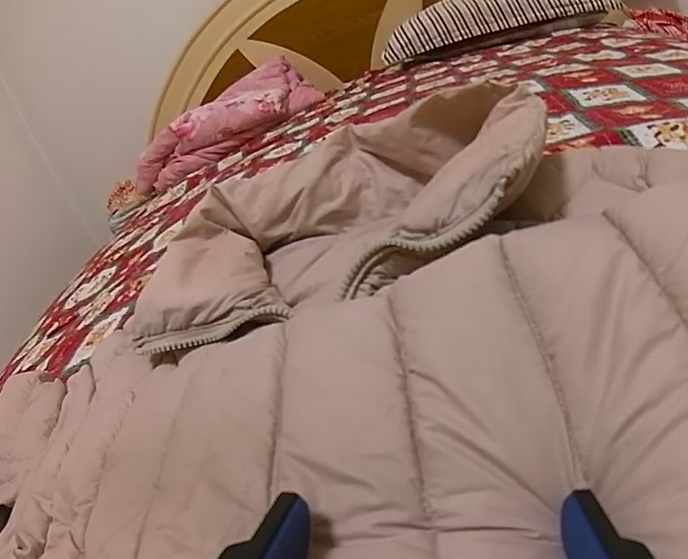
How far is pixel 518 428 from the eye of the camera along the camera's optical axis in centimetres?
10.1

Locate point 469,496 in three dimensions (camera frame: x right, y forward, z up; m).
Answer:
(0.028, 0.094, -0.049)

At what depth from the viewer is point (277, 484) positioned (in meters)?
0.117

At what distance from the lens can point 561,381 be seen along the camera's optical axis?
10.6cm

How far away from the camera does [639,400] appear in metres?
0.089

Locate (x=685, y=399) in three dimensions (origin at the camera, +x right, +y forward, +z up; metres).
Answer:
(0.077, 0.082, -0.024)

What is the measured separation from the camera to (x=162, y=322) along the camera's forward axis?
21.0cm

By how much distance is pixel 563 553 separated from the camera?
7.5cm

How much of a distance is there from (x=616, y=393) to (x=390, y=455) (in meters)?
0.059

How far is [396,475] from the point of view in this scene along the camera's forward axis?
0.104 metres

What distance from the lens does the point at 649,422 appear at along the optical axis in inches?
3.30

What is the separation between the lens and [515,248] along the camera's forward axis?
14.9 cm

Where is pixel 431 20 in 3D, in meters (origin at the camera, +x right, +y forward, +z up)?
(0.159, 0.903, 0.586)
